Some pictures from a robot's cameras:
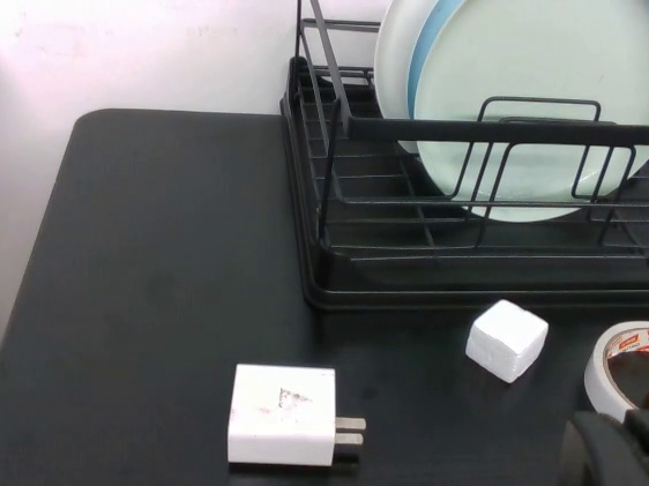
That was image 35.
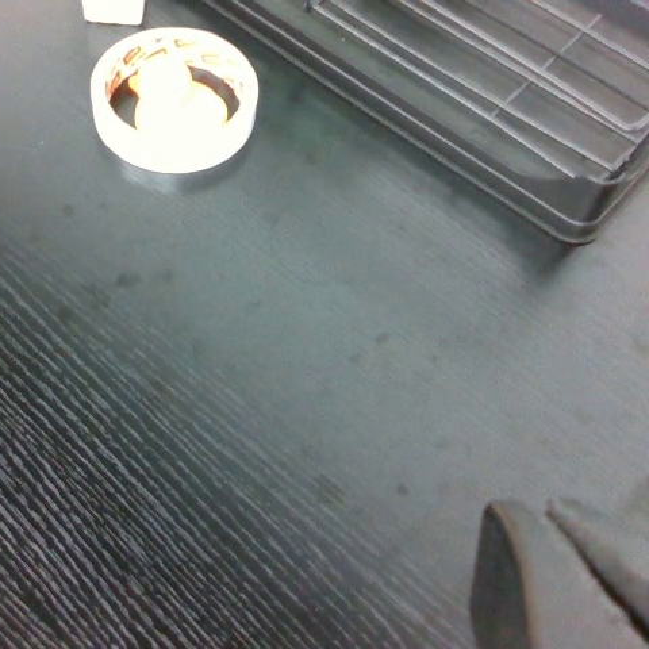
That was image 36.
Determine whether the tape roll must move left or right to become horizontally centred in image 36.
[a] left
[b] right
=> b
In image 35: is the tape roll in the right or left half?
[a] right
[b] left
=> a
